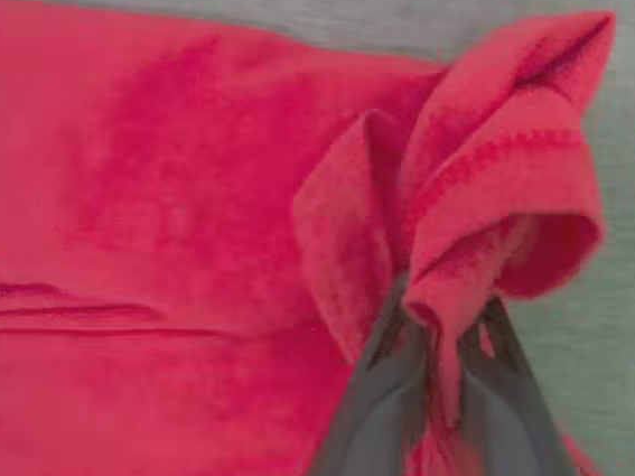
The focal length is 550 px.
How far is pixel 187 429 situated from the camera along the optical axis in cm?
14.9

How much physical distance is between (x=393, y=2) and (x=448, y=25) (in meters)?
0.015

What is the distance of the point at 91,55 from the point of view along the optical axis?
0.148 m

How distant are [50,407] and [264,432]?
5.4 centimetres

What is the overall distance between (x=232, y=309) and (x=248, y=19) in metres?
0.072

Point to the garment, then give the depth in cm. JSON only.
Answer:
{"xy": [1, 257], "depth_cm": 15.4}

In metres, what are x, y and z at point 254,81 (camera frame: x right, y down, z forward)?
(-0.015, -0.039, 0.140)

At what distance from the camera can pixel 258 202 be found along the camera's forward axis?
5.64 inches

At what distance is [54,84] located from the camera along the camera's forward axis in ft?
0.495

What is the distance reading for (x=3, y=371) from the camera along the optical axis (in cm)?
15.9

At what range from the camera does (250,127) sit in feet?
0.464

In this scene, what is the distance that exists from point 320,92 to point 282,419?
0.262ft

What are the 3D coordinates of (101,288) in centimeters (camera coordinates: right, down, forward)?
(-5.2, 1.2, 15.1)

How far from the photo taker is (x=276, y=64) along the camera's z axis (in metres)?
0.139

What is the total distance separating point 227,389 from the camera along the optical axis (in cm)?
14.7
